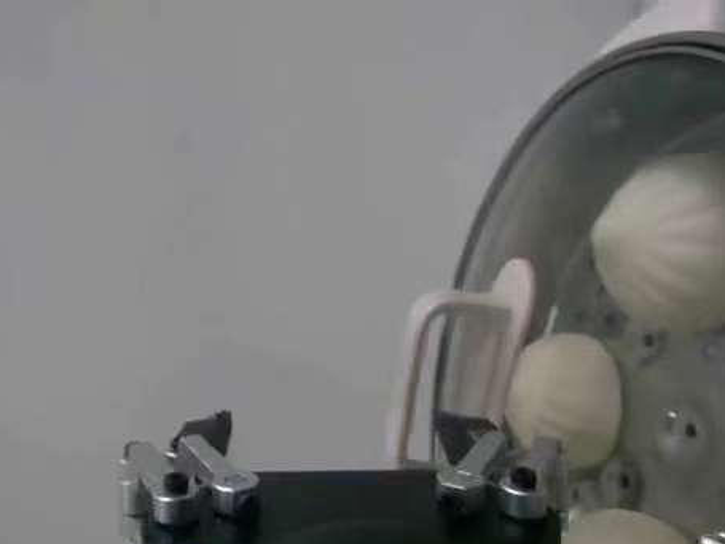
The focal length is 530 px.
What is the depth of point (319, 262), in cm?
54.9
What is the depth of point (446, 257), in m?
0.553
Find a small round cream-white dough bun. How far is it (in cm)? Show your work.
Pixel: (689, 225)
Opposite edges: (687, 153), (687, 331)
Size in pixels = 331 - 153 = 178 px
Actual size ≈ 7.7 cm
Distance = focal length × actual size / size in pixels = 530 × 7.7 / 178 = 22.9 cm
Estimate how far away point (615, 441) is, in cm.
27.9
